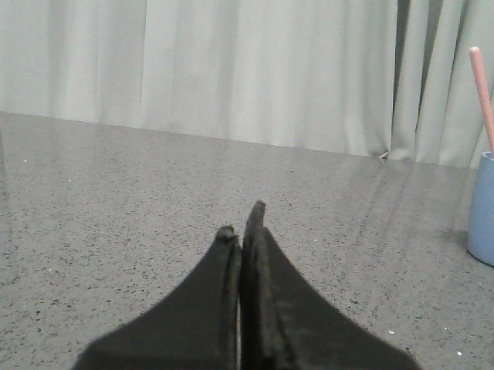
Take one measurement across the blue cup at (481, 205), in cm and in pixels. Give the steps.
Physical size ≈ 10.3 cm
Edge pixels: (481, 159), (481, 260)
Size in the image = 260 − 159 = 101 px
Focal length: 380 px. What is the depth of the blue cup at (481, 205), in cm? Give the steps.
Distance = focal length × physical size ÷ size in the image = 380 × 10.3 ÷ 101 = 38.8 cm
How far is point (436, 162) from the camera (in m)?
0.818
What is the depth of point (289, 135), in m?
0.801
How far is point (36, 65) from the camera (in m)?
0.764
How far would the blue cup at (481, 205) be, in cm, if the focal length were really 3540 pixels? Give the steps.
Distance = focal length × physical size ÷ size in the image = 3540 × 10.3 ÷ 101 = 361.0 cm
